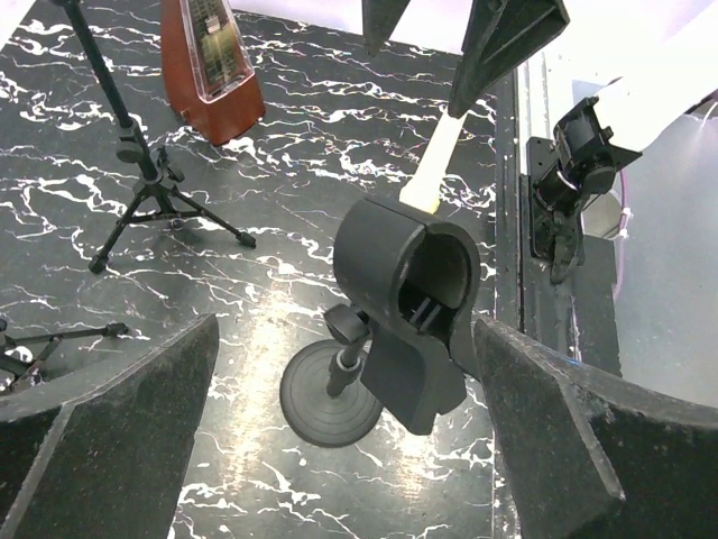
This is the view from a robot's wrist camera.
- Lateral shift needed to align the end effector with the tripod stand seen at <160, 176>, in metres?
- left 0.192 metres
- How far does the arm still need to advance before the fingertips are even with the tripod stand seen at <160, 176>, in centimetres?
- ~27.8 centimetres
